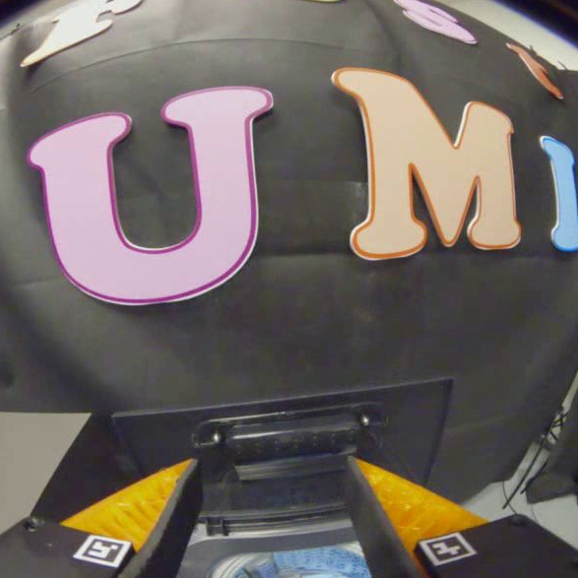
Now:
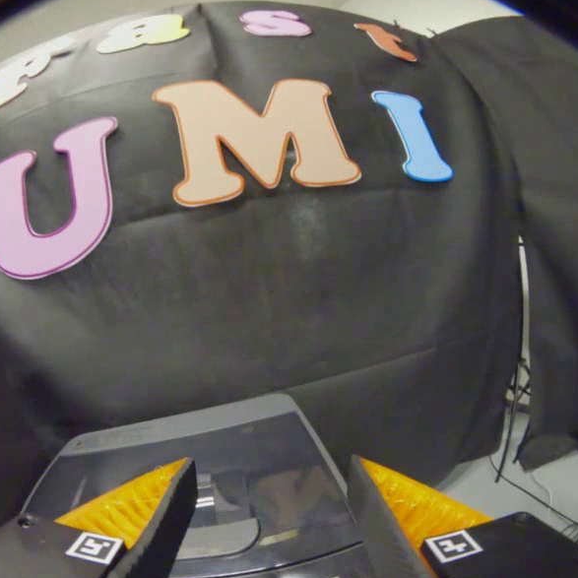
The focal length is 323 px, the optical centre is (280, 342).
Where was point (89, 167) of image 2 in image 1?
[224, 160]
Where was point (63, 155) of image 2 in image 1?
[180, 130]
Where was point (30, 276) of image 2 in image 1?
[121, 300]
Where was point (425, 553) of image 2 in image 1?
on the gripper
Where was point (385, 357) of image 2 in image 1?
[474, 416]
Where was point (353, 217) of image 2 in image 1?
[498, 285]
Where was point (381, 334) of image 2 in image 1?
[480, 397]
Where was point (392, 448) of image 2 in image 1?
[443, 484]
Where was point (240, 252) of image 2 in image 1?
[398, 314]
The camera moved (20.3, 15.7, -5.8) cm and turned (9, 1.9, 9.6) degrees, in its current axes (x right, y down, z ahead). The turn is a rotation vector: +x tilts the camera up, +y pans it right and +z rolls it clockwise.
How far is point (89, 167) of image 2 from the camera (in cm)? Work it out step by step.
In image 1: (224, 160)
Lens distortion: too large to triangulate
Depth by eye ~ 37.5 cm
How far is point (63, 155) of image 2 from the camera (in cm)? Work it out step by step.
In image 1: (180, 130)
Lens distortion: too large to triangulate
Depth by eye ~ 35.5 cm
